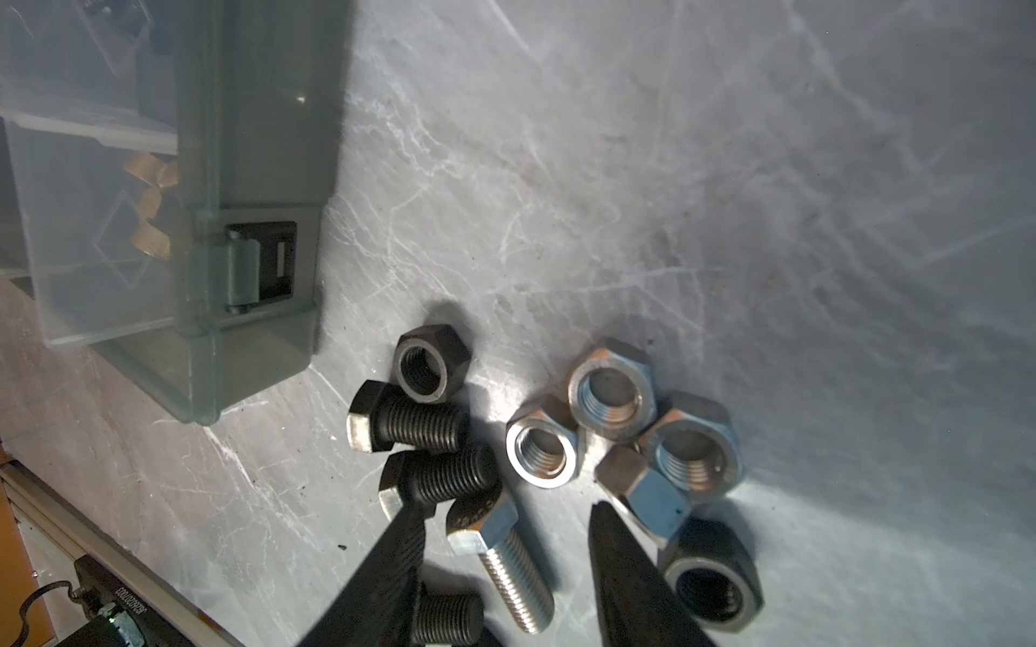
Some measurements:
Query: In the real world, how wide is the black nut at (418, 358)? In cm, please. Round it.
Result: It's about 3 centimetres across.
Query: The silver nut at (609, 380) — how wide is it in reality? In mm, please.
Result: 25 millimetres
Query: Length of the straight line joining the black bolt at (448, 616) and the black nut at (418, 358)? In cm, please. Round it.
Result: I get 10 centimetres.
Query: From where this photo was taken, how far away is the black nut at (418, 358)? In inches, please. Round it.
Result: 5 inches, roughly.
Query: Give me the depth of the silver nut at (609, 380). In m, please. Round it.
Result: Approximately 0.11 metres.
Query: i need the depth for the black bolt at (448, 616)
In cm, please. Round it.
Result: About 15 centimetres from the camera.
